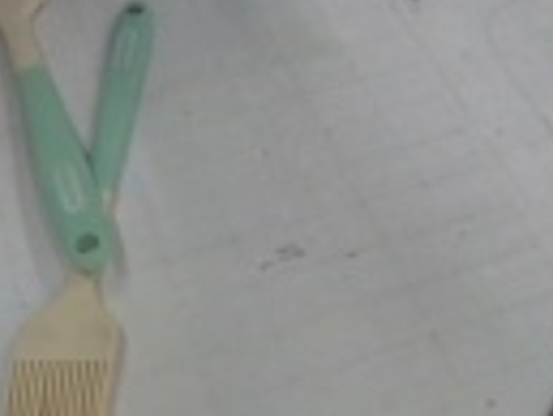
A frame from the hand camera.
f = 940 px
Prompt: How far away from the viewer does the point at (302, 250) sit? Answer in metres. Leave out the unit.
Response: 0.313

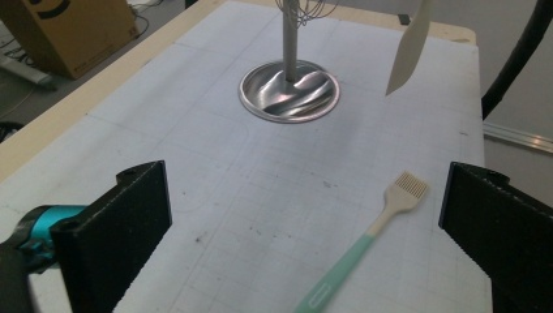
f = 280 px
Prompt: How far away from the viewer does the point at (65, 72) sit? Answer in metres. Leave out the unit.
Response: 1.442

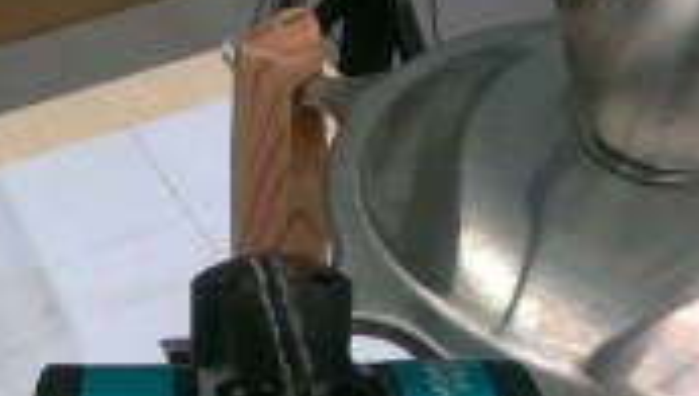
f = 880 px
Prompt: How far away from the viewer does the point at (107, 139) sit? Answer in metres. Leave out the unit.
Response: 0.749

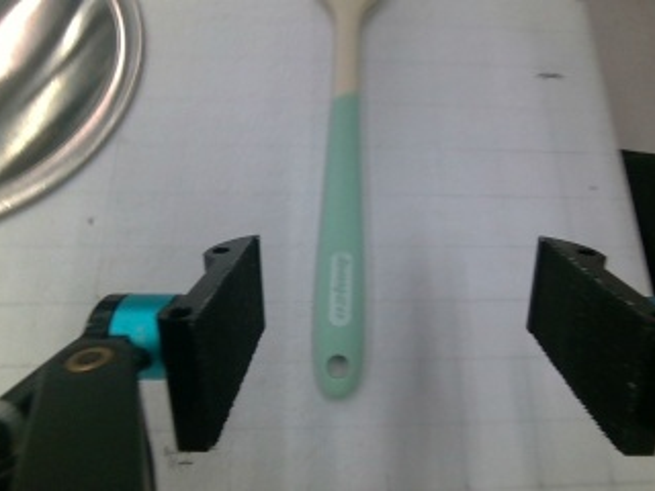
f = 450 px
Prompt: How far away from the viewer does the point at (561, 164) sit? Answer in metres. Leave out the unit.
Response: 0.168

